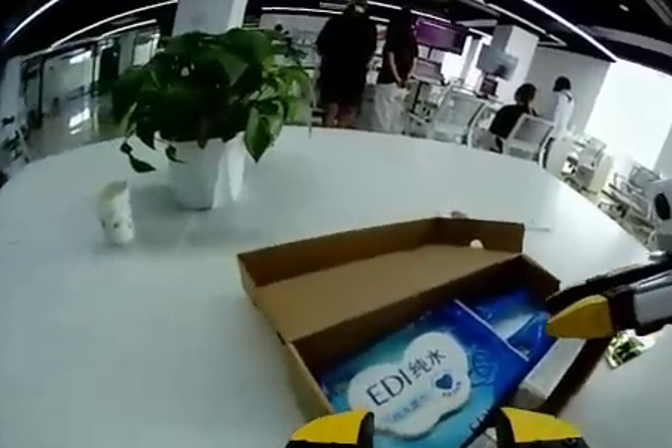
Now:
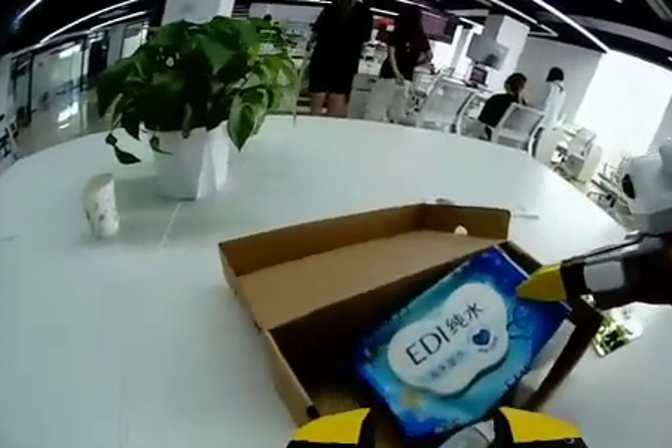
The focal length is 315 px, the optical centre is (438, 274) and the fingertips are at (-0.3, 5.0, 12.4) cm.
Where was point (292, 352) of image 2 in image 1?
[313, 363]
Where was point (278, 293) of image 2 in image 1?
[299, 305]
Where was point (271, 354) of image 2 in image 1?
[293, 366]
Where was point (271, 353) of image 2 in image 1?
[293, 364]
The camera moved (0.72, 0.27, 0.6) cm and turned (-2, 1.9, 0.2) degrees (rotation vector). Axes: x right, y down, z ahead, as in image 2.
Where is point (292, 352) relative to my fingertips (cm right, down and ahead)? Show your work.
In image 1: (313, 363)
Lens distortion: too large to triangulate
Depth ≈ 21.1 cm
Right of the camera ≈ -10.8 cm
Down from the camera ≈ 5.7 cm
Offset = (right, down, depth) - fingertips = (-10.8, 5.7, 21.1) - (-0.3, 5.0, 12.4) = (-10.5, 0.7, 8.7) cm
Is that point where the fingertips would close? no
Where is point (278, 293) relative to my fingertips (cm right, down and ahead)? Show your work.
In image 1: (299, 305)
Lens distortion: too large to triangulate
Depth ≈ 24.1 cm
Right of the camera ≈ -13.4 cm
Down from the camera ≈ 1.6 cm
Offset = (right, down, depth) - fingertips = (-13.4, 1.6, 24.1) - (-0.3, 5.0, 12.4) = (-13.1, -3.4, 11.7) cm
Is that point where the fingertips would close? no
